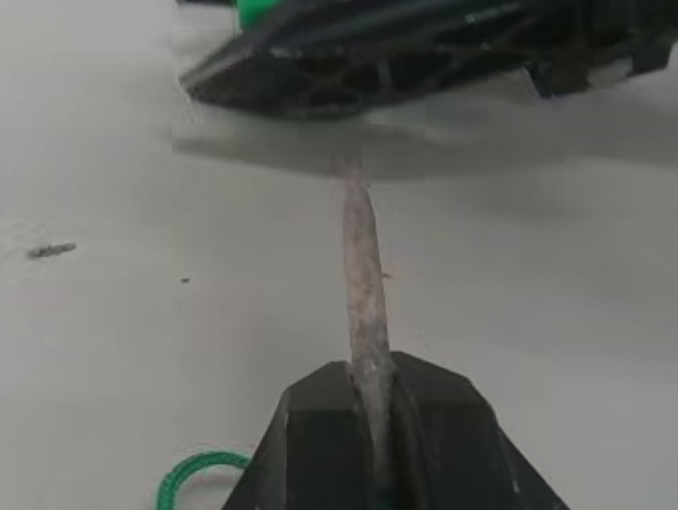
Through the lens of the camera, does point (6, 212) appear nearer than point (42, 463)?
No

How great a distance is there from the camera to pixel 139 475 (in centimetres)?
11.9

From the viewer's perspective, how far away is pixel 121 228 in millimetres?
151

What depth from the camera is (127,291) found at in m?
0.142

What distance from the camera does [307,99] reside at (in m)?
0.158

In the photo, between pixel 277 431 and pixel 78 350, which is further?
pixel 78 350

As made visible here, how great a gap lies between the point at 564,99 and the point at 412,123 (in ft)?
0.130

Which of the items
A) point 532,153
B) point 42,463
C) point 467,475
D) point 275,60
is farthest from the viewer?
point 532,153

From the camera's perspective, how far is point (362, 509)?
0.065 meters

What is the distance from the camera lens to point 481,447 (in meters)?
0.072

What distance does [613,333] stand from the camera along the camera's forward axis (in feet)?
0.490

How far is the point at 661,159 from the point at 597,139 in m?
0.015

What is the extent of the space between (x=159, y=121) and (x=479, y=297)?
7.8cm

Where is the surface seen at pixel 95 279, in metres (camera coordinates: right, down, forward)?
(-0.045, 0.005, 0.142)

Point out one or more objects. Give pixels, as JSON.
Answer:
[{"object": "green lace", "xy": [172, 489]}]

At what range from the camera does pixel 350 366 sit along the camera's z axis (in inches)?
3.58

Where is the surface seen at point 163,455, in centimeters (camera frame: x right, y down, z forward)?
(-2.8, 3.2, 12.2)

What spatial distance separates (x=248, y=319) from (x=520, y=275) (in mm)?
54
